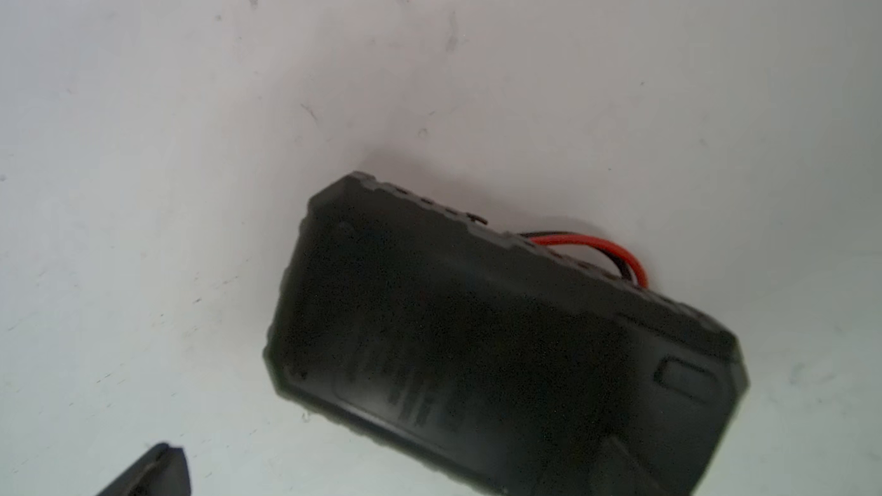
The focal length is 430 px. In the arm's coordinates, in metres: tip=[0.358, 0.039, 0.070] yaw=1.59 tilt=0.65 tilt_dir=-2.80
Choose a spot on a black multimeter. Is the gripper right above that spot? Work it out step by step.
Black multimeter: pixel (467, 345)
Where the gripper would land: (411, 427)
Error right in the image ≈ 0.015 m
Error up in the image ≈ 0.022 m
Image right, in the arm's axes = (cos(yaw), sin(yaw)) = (cos(1.59), sin(1.59)) = (-0.019, 1.000)
Image up, in the arm's axes = (-sin(yaw), cos(yaw)) = (-1.000, -0.019)
Move = error right × image right + error up × image up = 0.015 × (-0.019, 1.000) + 0.022 × (-1.000, -0.019) = (-0.022, 0.015) m
Goal = tip + move = (0.358, 0.039) + (-0.022, 0.015) = (0.336, 0.054) m
Distance to move = √((-0.022)² + 0.015²) = 0.027 m
Lined up (within 0.02 m)? 0.027 ≥ 0.02, so no
